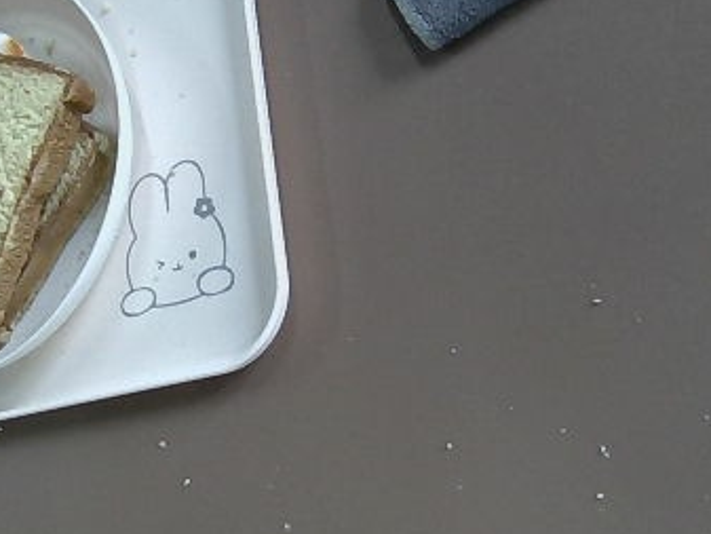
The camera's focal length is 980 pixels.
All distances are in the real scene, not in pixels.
**Determine the distance from the spot at pixel (15, 20) to the spot at pixel (695, 404). Roughly is fine. Reply in plain English.**
Just about 369 millimetres.

**Measure the spot at pixel (646, 123) to the spot at pixel (30, 288), straight line. Roughly is fine. Reply in plain English.**
About 275 millimetres, straight-line.

**So how far is the spot at pixel (492, 304) from the spot at pixel (509, 332)? Roughly is fine. Reply in plain English.**
My estimate is 12 millimetres.

**Tell me the distance from the viewpoint to the spot at pixel (81, 176). Roughly is fine. Reply in plain English.**
It's 429 millimetres away.

**How far back from the lens is the spot at pixel (30, 288)? Roughly is fine. Reply in plain English.**
445 millimetres or so.

**Tell me the distance from the camera to the spot at pixel (15, 20). Roughly is fine. Reply in plain English.**
491 millimetres, roughly.

**What depth does the camera see the spot at pixel (492, 304) at? Roughly is fine. Reply in plain English.**
Estimated at 358 millimetres.

